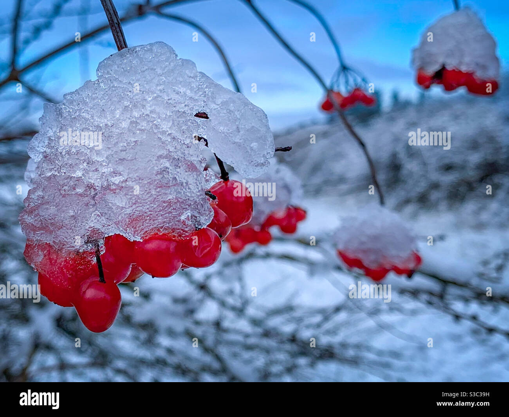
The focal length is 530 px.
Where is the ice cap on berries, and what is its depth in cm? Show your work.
Pixel: (138, 150)
Edges: (20, 217), (244, 96)
Apparent size = √((244 - 20)² + (217 - 96)²) = 255 px
Actual size ≈ 4.6 cm
Distance from the camera = focal length × actual size / apparent size = 530 × 4.6 / 255 = 9.6 cm
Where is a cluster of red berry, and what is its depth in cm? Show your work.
Pixel: (134, 259)
Edges: (42, 294), (252, 212)
Apparent size = √((252 - 42)² + (294 - 212)²) = 225 px
Actual size ≈ 4.2 cm
Distance from the camera = focal length × actual size / apparent size = 530 × 4.2 / 225 = 9.9 cm
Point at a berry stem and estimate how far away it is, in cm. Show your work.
Pixel: (218, 160)
Edges: (197, 135), (228, 179)
Apparent size = √((228 - 197)² + (179 - 135)²) = 54 px
Actual size ≈ 1.1 cm
Distance from the camera = focal length × actual size / apparent size = 530 × 1.1 / 54 = 10.8 cm
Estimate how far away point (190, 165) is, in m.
0.094
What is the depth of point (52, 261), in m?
0.097
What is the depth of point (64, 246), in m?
0.096
